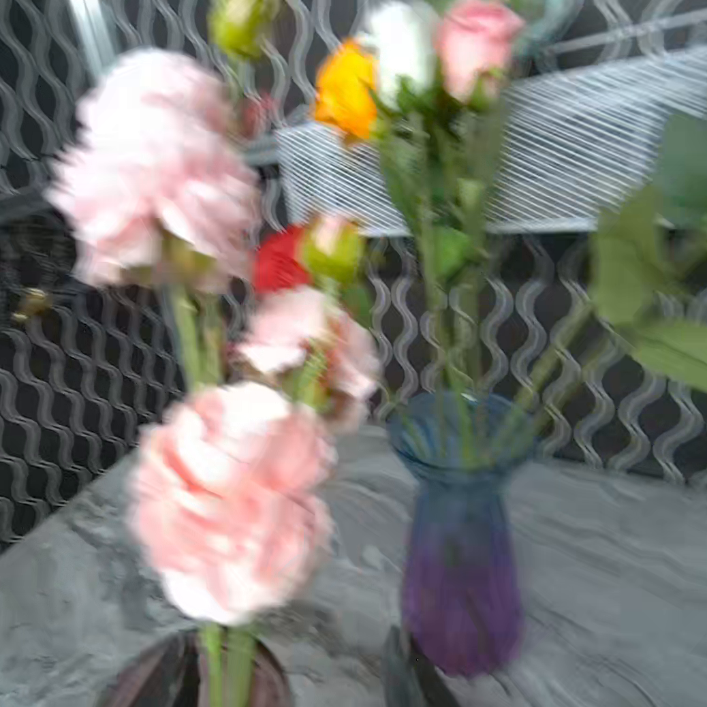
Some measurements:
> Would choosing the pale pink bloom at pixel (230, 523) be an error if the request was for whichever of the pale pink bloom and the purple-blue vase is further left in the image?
no
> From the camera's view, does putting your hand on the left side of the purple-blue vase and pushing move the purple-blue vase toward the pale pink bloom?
no
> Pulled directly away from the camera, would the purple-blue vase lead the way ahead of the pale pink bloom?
yes
